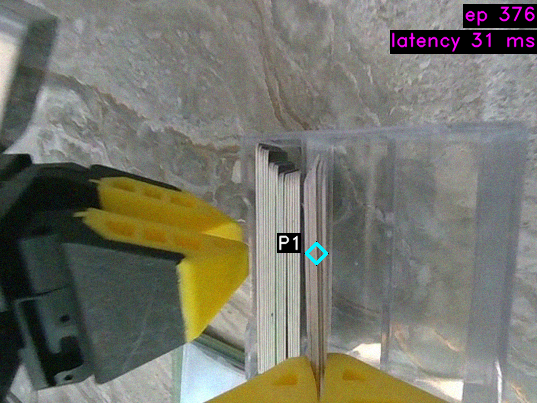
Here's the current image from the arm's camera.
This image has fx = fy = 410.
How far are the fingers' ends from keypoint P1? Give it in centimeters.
2.9 cm
